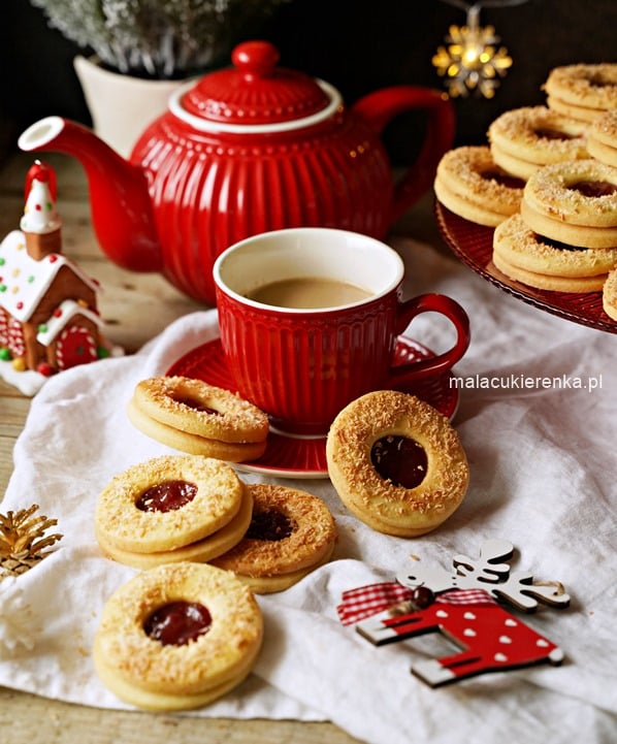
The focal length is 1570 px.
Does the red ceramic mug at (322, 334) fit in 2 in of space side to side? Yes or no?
no
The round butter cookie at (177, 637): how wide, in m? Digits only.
0.07
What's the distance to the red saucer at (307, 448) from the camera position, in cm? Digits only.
76
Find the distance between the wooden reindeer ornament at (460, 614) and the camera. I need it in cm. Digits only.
65
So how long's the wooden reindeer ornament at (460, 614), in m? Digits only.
0.09
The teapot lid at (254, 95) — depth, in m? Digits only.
0.85
